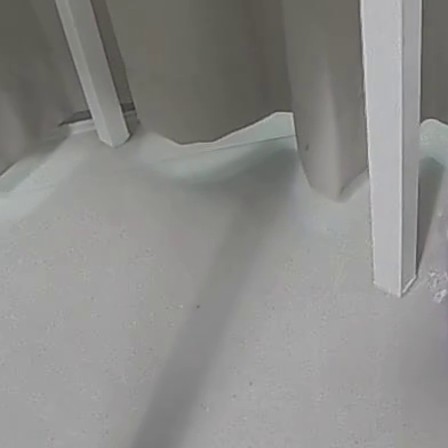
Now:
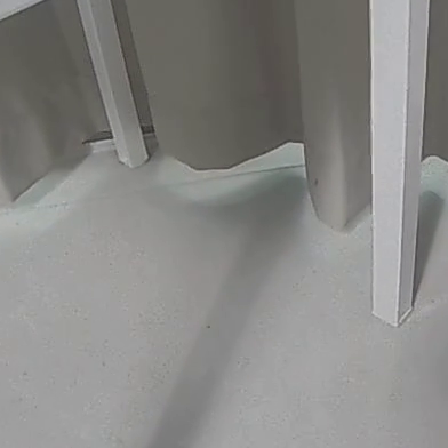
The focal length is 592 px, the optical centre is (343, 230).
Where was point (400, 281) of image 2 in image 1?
[402, 247]
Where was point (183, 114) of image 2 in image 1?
[164, 86]
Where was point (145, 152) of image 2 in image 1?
[126, 130]
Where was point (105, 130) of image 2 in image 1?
[83, 109]
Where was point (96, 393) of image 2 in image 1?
[79, 383]
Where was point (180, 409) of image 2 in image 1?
[169, 396]
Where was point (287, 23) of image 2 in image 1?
out of view
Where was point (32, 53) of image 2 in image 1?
[0, 26]
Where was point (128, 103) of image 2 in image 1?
[105, 77]
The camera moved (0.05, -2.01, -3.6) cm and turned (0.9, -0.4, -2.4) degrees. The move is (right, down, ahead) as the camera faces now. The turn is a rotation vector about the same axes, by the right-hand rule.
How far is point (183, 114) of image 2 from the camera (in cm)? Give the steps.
In image 1: (164, 86)
Lens distortion: too large to triangulate
Depth by eye ≈ 58.9 cm
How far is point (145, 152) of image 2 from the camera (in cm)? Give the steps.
In image 1: (126, 130)
Lens distortion: too large to triangulate
Depth by eye ≈ 67.9 cm
